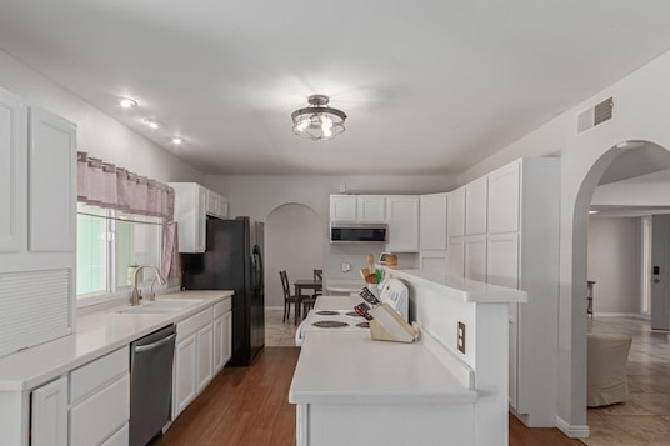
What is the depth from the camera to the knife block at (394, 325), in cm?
227.5
